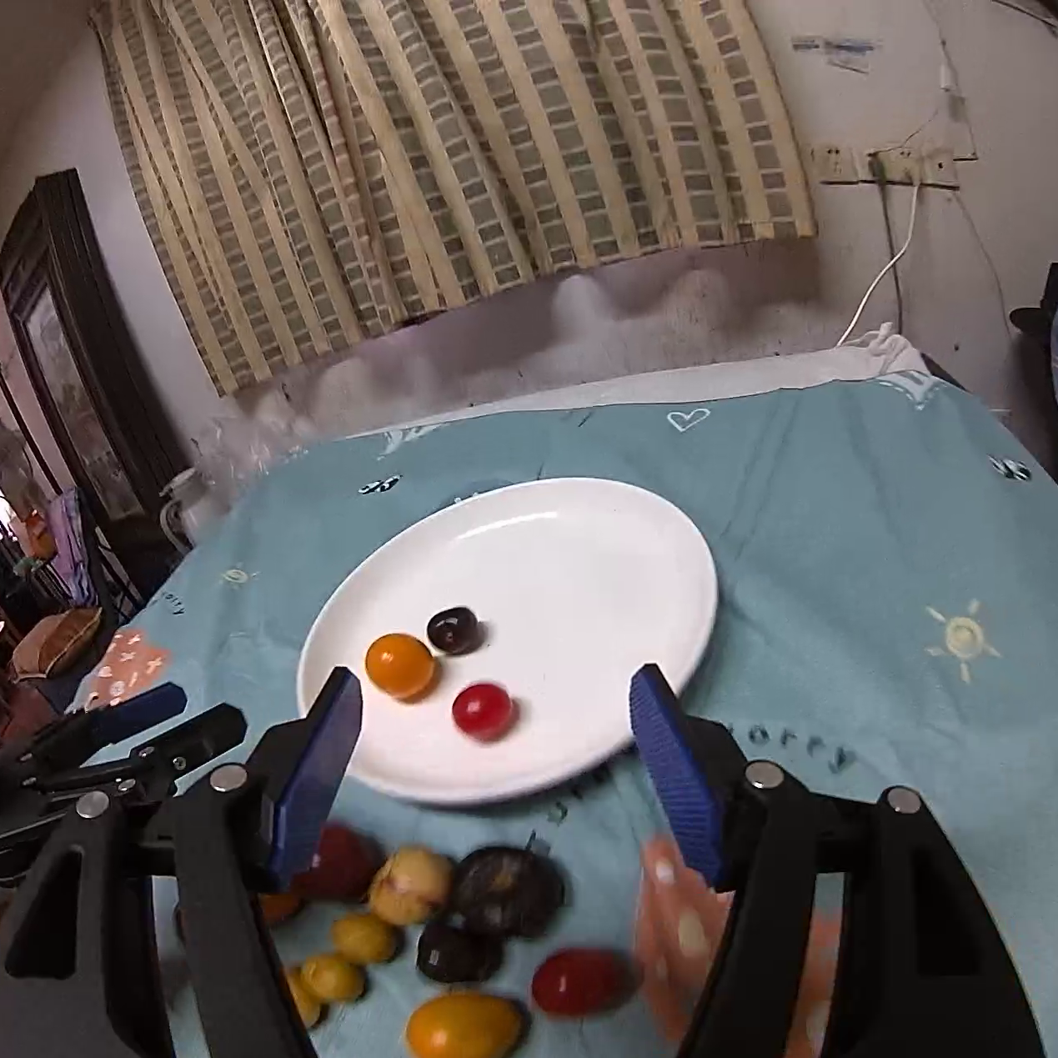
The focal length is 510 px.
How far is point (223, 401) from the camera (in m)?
1.33
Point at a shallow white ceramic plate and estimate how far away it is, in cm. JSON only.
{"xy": [589, 534], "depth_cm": 34.9}
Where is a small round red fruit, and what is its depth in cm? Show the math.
Pixel: (481, 709)
Opposite edges: (462, 690), (506, 734)
Size in the image = sqrt((506 - 462)^2 + (734 - 690)^2) = 62 px
True size: about 3.1 cm
Distance from the camera = focal length * true size / size in the image = 510 * 3.1 / 62 = 25.5 cm
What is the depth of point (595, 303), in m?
0.94
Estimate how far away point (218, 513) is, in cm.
102.2
